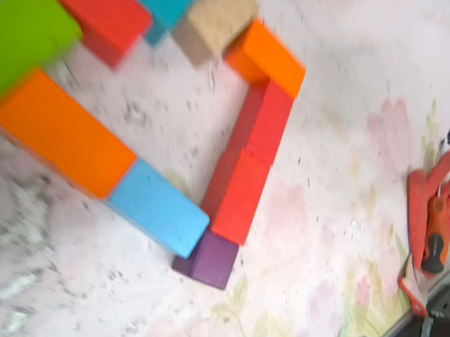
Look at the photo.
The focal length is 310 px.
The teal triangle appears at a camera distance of 18.4 centimetres.
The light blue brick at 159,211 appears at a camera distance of 18.1 centimetres.
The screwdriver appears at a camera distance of 40.7 centimetres.
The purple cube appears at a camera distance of 19.8 centimetres.
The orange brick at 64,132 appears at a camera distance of 15.2 centimetres.
